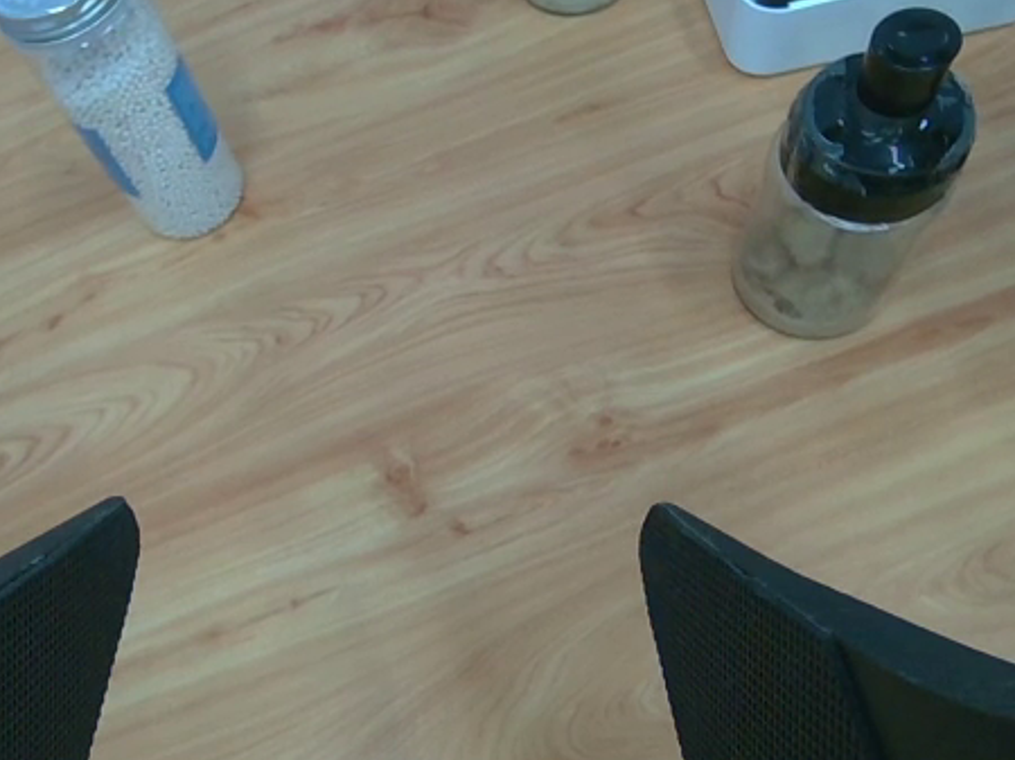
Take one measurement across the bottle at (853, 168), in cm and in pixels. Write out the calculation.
True size ≈ 6.0 cm
Opposite edges: (779, 131), (938, 211)
Apparent size = √((938 − 779)² + (211 − 131)²) = 178 px
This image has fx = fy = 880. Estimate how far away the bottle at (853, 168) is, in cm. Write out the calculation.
Distance = focal length × true size / apparent size = 880 × 6.0 / 178 = 29.7 cm
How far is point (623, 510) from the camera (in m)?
0.364
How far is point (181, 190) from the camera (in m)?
0.432
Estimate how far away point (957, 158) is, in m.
0.285
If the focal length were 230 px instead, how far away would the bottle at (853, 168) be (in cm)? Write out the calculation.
Distance = focal length × true size / apparent size = 230 × 6.0 / 178 = 7.8 cm
